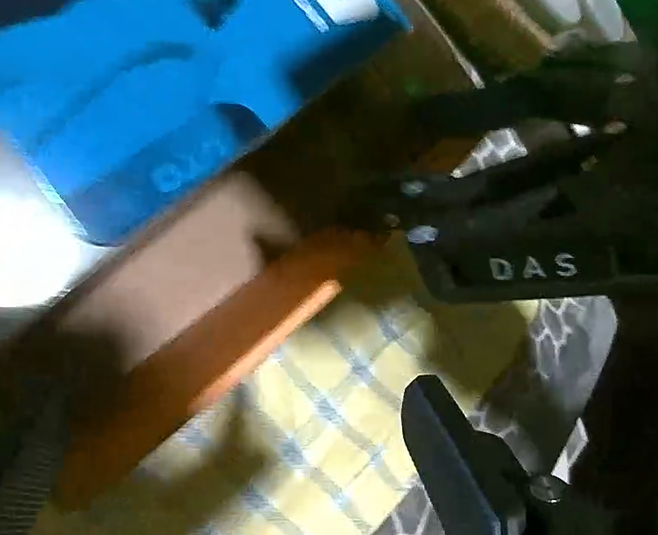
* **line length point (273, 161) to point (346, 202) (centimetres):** 9.8
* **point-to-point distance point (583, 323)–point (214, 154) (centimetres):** 35.6
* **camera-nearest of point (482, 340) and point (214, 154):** point (214, 154)
